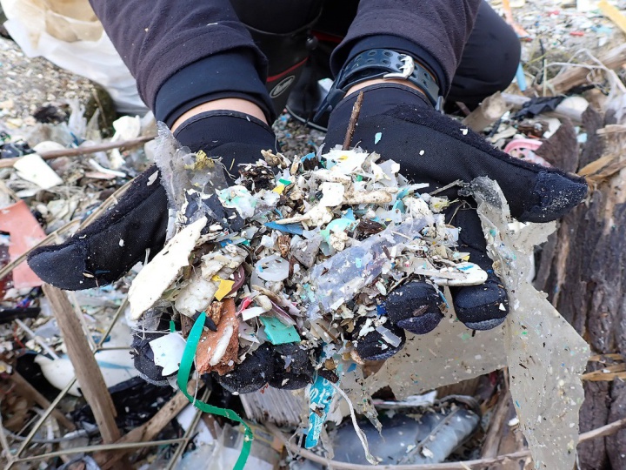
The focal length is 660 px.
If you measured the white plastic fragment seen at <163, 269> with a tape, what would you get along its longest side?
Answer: My estimate is 6.4 centimeters.
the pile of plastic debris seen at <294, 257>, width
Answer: It's about 17.6 centimeters across.
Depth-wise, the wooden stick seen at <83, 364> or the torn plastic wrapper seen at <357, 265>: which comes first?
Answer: the torn plastic wrapper
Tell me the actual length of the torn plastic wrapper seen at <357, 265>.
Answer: Approximately 8.2 centimeters.
